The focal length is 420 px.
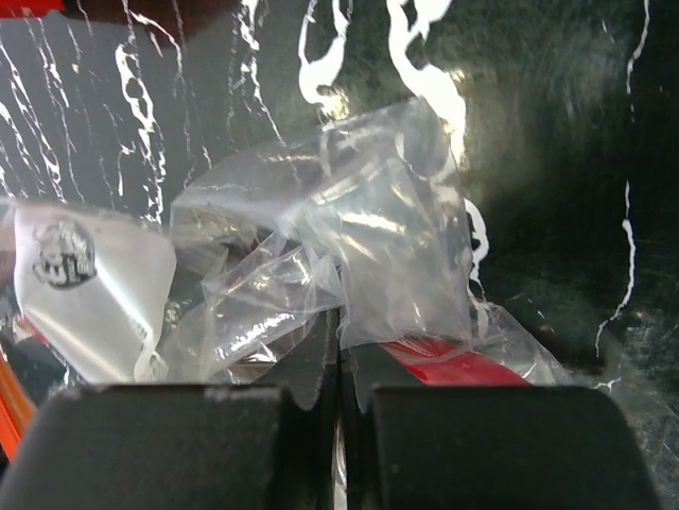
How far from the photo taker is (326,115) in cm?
15.4

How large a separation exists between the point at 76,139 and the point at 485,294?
289mm

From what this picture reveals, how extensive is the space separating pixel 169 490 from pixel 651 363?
13.7 cm

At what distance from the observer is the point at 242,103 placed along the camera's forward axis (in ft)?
0.58

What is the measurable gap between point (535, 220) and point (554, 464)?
0.11 meters

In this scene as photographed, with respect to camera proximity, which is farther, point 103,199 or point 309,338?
point 103,199

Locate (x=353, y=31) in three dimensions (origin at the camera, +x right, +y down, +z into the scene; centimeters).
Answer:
(0.3, -7.5, 13.5)

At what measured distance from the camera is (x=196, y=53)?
182mm

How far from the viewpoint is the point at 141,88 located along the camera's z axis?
8.54 inches

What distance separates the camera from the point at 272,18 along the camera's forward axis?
152 millimetres

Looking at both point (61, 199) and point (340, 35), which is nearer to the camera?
point (340, 35)

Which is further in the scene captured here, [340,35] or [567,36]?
[340,35]

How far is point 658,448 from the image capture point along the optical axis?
0.13 metres

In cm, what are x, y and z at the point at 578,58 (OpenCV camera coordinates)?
(5.9, -5.0, 10.3)

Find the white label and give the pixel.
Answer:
(90, 287)

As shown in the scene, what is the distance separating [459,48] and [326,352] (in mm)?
92

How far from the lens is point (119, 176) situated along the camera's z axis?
268mm

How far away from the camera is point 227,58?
173 mm
